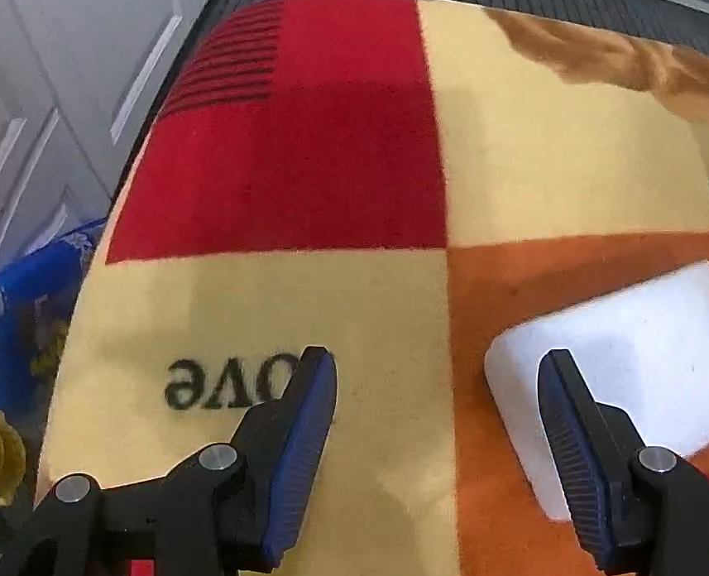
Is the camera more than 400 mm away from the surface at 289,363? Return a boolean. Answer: False
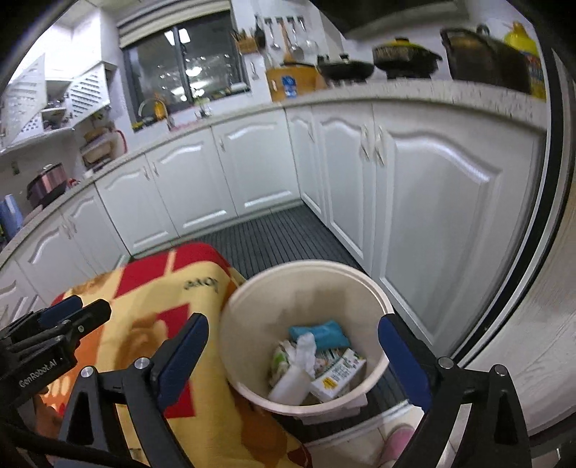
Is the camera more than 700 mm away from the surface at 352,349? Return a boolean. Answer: False
